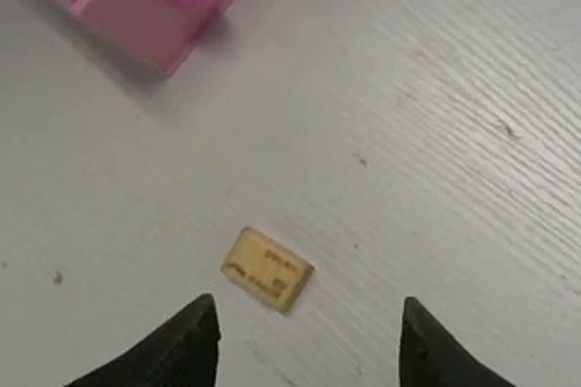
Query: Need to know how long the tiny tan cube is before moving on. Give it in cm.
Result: 3.4 cm end to end.
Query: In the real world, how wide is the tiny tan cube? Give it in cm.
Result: roughly 2.4 cm
